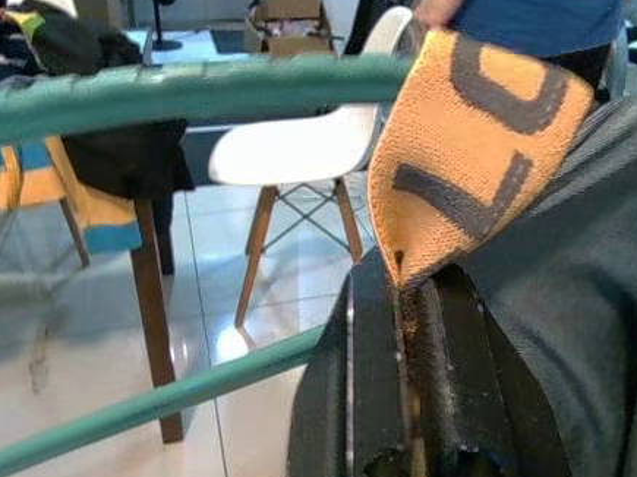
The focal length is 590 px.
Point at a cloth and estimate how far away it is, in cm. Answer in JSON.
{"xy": [485, 117], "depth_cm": 8.1}
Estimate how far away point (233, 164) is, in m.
1.289
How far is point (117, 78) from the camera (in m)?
0.145
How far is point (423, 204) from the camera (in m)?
0.083
